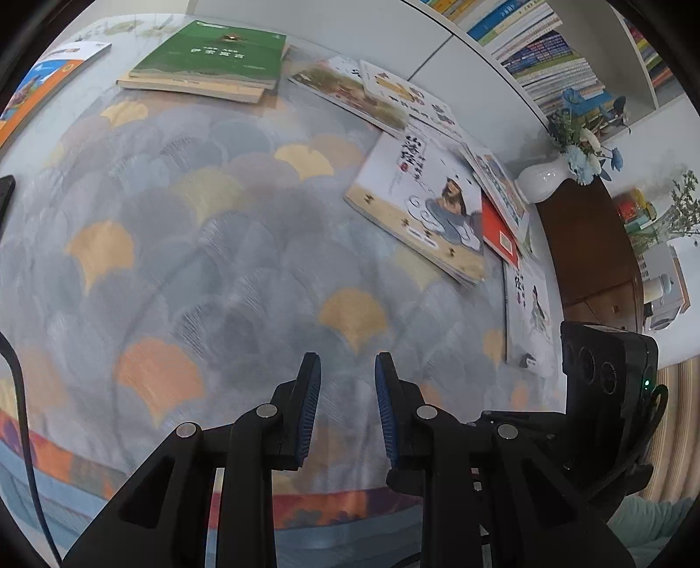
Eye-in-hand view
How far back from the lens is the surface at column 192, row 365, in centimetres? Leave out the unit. 13.1
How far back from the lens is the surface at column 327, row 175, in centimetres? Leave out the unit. 22.5
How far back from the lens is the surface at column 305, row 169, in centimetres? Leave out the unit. 21.5
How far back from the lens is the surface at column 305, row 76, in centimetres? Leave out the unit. 26.7
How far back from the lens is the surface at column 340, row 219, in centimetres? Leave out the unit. 21.7
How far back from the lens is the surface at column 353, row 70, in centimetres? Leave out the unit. 33.1
